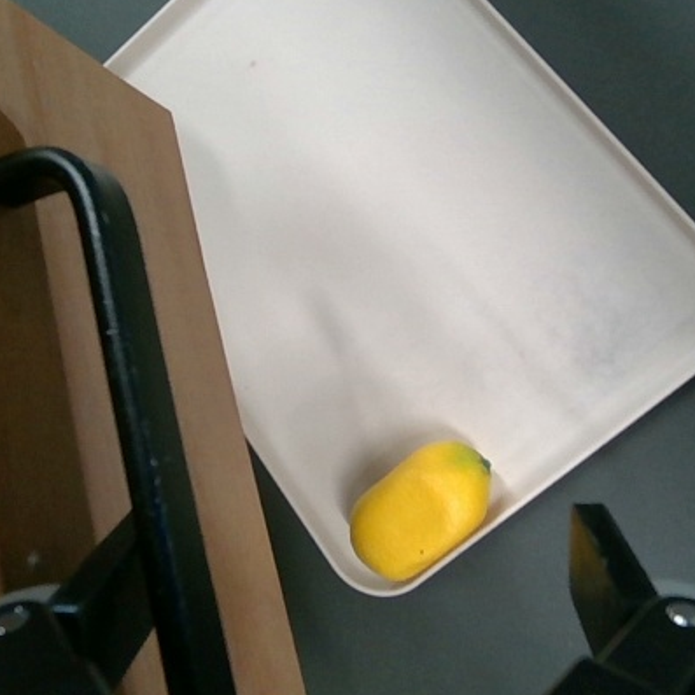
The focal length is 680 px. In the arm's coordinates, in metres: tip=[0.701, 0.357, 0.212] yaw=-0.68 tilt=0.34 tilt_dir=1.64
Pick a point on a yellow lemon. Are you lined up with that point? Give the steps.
Yellow lemon: pixel (428, 503)
Going straight down, the gripper lands at: (491, 427)
Gap right in the image ≈ -0.027 m
Gap up in the image ≈ -0.033 m
Image right, in the arm's axes = (cos(yaw), sin(yaw)) = (cos(-0.68), sin(-0.68)) = (0.778, -0.629)
Image up, in the arm's axes = (-sin(yaw), cos(yaw)) = (0.629, 0.778)
Move = gap right × image right + gap up × image up = -0.027 × (0.778, -0.629) + (-0.033) × (0.629, 0.778) = (-0.042, -0.009) m
New position = tip + move = (0.701, 0.357) + (-0.042, -0.009) = (0.659, 0.348) m
Length of the move = √((-0.042)² + (-0.009)²) = 0.043 m
Lined up (within 0.02 m)? 0.043 ≥ 0.02, so no
